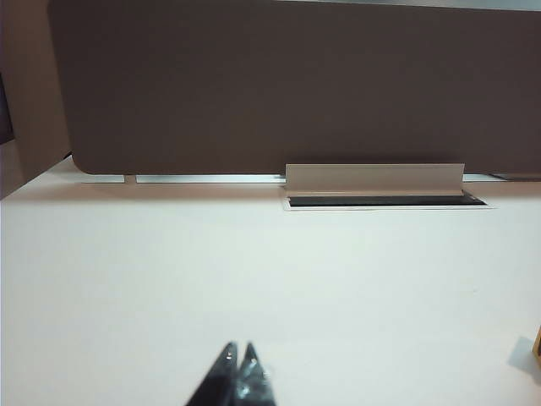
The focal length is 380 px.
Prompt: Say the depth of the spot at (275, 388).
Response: 32.2cm

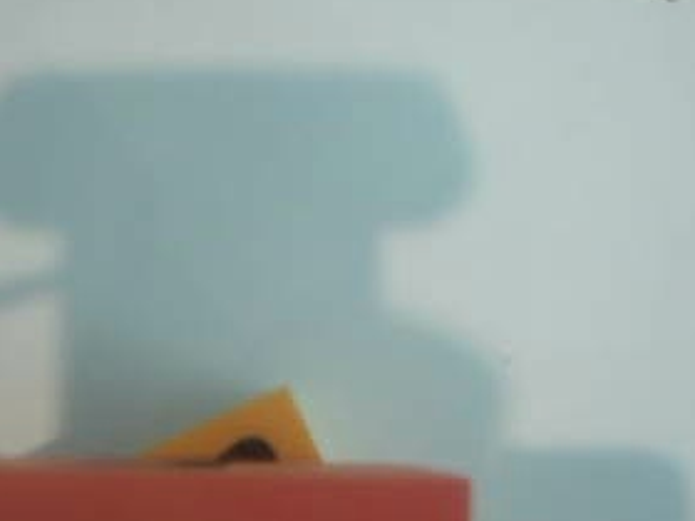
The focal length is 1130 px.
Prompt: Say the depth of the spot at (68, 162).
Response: 19.8cm

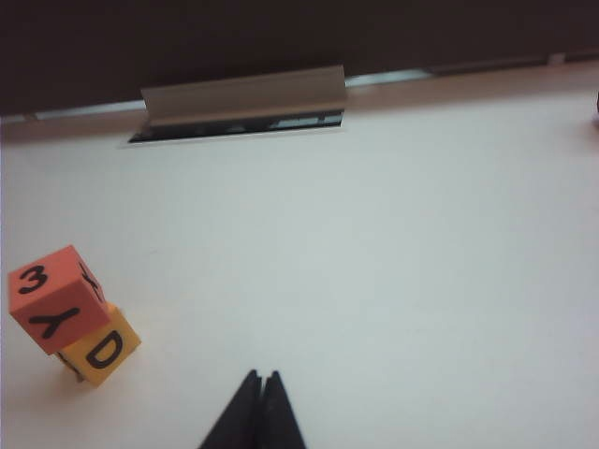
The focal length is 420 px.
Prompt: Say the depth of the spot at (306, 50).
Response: 69.3cm

